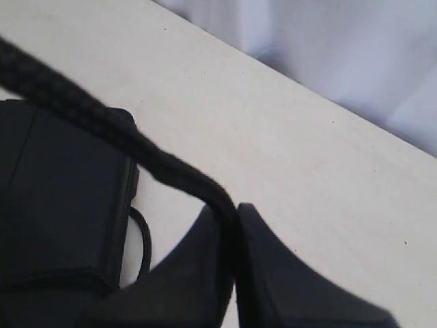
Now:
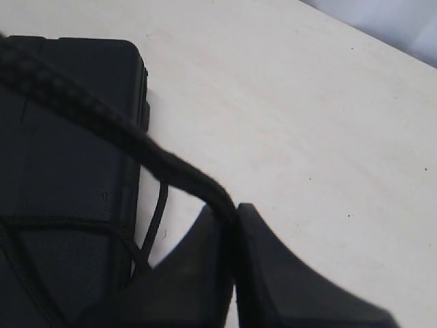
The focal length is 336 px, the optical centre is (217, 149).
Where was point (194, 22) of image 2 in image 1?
[187, 91]
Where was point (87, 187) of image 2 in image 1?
[72, 259]
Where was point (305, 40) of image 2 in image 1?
[290, 112]
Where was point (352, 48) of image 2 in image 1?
[333, 122]
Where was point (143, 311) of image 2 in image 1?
on the gripper
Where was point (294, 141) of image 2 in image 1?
[281, 210]
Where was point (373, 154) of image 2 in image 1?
[356, 225]
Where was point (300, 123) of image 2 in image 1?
[286, 192]
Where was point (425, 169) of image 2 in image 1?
[405, 242]
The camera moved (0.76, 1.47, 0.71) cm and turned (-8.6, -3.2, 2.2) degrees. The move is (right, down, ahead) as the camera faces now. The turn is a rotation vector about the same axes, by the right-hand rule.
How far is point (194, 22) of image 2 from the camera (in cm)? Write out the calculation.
In image 1: (187, 91)
Lens distortion: small
Corrected for the turn = (187, 91) rotated by (8.6, 3.2, -2.2) degrees = (202, 38)
Disparity in y = 38 - 22 = 16 px
Pixels from centre = 38 - 149 = -111 px
Depth = (focal length * move down - pixels from centre * move ahead) / disparity = (336 * 1.47 - (-111) * 0.71) / 16 = (493.92 - (-78.81)) / 16 = 572.73 / 16 = 35.8 cm
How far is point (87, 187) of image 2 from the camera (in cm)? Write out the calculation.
In image 1: (72, 259)
Lens distortion: small
Corrected for the turn = (72, 259) rotated by (8.6, 3.2, -2.2) degrees = (102, 208)
Disparity in y = 208 - 187 = 21 px
Pixels from centre = 208 - 149 = 59 px
Depth = (focal length * move down - pixels from centre * move ahead) / disparity = (336 * 1.47 - 59 * 0.71) / 21 = (493.92 - 41.89) / 21 = 452.03 / 21 = 21.5 cm
